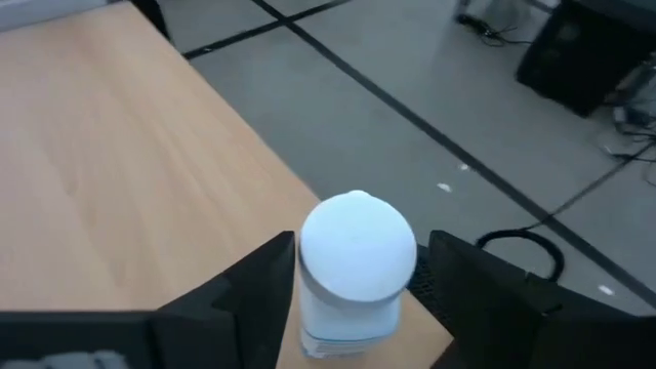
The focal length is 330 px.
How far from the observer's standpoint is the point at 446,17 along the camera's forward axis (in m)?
2.326

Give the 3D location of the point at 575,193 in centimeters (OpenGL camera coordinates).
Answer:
(111.5, -2.7, -148.6)

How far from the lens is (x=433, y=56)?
2.026 metres

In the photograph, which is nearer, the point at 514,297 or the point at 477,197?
the point at 514,297

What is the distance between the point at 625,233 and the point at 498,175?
1.749 feet

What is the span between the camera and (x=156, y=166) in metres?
0.217

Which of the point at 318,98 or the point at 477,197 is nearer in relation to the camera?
the point at 477,197

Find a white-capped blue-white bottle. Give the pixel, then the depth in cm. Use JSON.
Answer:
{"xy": [357, 269], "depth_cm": 10.4}

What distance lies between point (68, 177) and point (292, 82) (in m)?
1.665

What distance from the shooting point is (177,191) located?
20.9cm

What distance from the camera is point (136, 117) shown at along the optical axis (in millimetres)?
239

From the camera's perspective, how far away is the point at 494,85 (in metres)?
1.899

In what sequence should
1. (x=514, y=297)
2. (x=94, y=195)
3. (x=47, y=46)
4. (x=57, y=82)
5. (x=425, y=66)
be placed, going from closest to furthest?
(x=514, y=297)
(x=94, y=195)
(x=57, y=82)
(x=47, y=46)
(x=425, y=66)

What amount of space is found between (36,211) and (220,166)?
0.351ft

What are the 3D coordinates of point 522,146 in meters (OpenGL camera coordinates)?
(0.957, 0.204, -1.632)

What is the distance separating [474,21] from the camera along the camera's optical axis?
7.502 ft

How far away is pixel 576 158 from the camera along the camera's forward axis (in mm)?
1614

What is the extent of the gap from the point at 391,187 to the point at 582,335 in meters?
1.404
